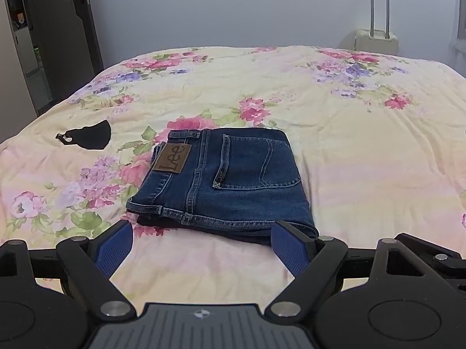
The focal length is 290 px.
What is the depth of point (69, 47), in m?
2.399
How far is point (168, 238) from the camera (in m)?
0.405
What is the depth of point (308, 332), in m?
0.051
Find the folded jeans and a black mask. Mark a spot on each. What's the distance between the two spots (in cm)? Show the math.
Folded jeans: at (227, 184), depth: about 44.6 cm
Black mask: at (89, 135), depth: about 69.3 cm
Gap in the image plane: about 33.4 cm
Depth gap = 69.3 - 44.6 = 24.7 cm
Total distance = sqrt(gap in the image plane^2 + depth gap^2) = sqrt(33.4^2 + 24.7^2) = 41.5 cm
